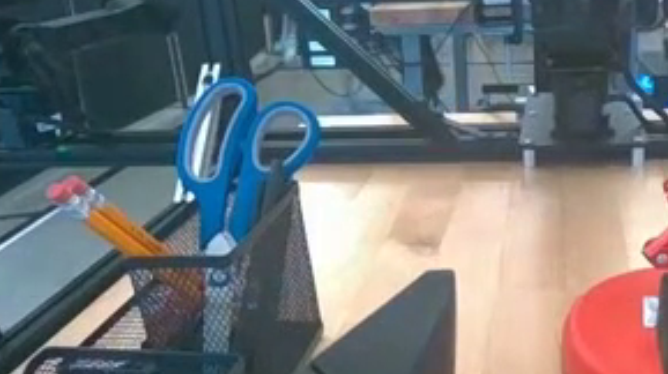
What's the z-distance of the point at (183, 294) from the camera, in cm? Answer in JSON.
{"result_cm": 39.5}

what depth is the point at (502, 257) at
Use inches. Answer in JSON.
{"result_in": 21.5}

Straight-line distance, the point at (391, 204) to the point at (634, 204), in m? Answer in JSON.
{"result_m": 0.211}

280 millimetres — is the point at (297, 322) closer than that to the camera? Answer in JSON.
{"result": false}

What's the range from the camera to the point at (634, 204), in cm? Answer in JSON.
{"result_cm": 60.5}

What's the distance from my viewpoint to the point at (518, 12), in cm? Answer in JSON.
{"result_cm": 58.7}

